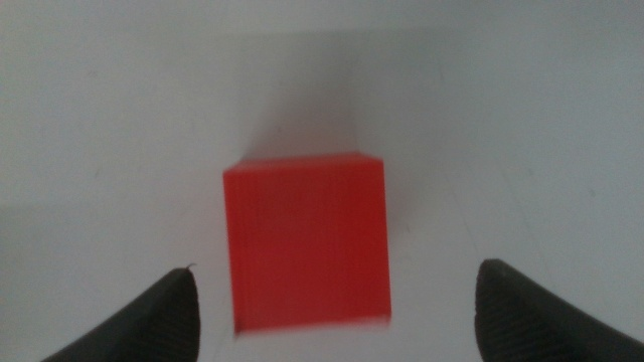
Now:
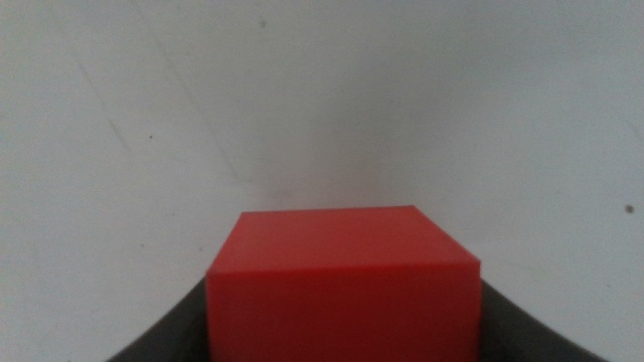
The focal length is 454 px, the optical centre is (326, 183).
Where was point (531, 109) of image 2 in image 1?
out of view
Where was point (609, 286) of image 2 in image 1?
out of view
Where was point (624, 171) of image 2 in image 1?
out of view
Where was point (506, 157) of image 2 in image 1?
out of view
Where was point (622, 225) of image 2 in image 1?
out of view
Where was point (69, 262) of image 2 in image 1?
out of view
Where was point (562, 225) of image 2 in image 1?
out of view
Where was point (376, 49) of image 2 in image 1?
out of view
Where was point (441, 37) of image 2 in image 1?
out of view
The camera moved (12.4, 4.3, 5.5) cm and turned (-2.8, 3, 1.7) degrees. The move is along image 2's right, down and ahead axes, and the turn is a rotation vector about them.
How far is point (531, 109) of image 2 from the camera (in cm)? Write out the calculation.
Match in image 1: out of view, so can't triangulate
Depth by eye: about 16.0 cm
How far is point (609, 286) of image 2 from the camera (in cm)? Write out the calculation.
Match in image 1: out of view, so can't triangulate
Depth by eye: about 17.5 cm
